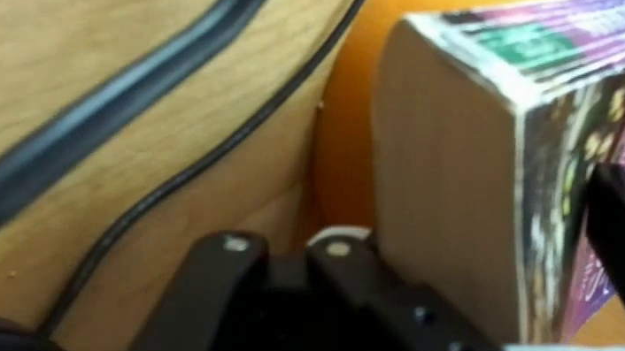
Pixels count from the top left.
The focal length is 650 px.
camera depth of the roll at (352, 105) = 17.5 centimeters
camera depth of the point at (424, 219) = 12.3 centimeters
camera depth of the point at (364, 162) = 17.6 centimeters
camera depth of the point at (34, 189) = 13.0 centimeters
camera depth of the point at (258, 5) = 15.1 centimeters
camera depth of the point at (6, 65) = 11.6 centimeters
